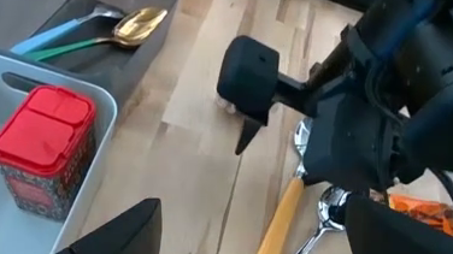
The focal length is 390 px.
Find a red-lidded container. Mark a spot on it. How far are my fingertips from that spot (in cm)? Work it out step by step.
Where the fingertips would meet: at (256, 212), depth ≈ 11.0 cm
Red-lidded container: at (43, 145), depth ≈ 24.7 cm
Forward = object depth - fingertip depth = 24.7 - 11.0 = 13.7 cm
Right of the fingertips ≈ -12.2 cm
Down from the fingertips ≈ -1.9 cm
Total distance = √(forward² + right² + down²) = √(13.7² + (-12.2)² + (-1.9)²) = 18.4 cm
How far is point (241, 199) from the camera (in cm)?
35.9
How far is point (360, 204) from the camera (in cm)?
10.0
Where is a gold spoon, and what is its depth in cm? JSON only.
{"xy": [137, 25], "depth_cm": 42.4}
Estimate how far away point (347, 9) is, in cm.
59.2
